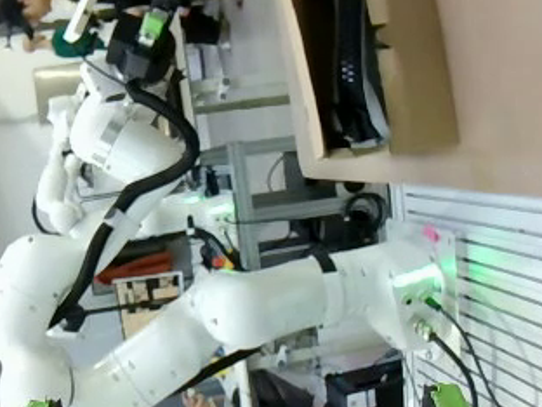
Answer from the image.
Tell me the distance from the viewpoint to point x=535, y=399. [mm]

796 mm

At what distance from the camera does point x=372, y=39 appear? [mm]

684 mm

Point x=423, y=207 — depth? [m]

1.063 m

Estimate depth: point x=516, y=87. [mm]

555 mm

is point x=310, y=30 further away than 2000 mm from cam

no

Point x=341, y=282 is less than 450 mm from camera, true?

no

